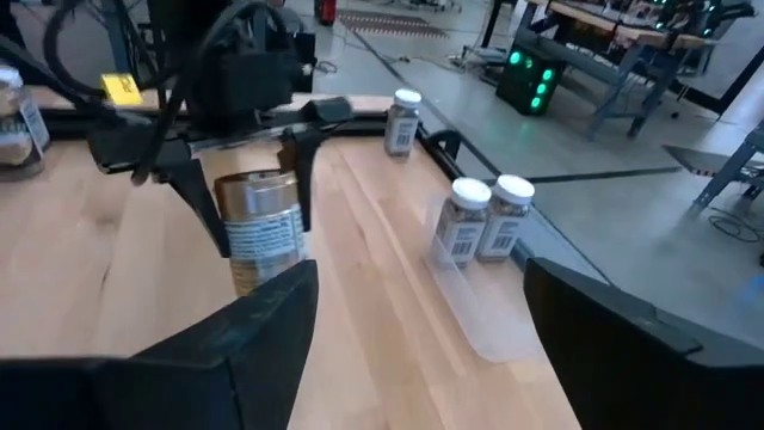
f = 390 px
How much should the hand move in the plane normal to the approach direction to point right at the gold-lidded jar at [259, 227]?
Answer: It's 9.3 centimetres left and 4.4 centimetres down.
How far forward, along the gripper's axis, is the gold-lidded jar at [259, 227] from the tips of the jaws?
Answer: 15.0 centimetres in the pointing direction.
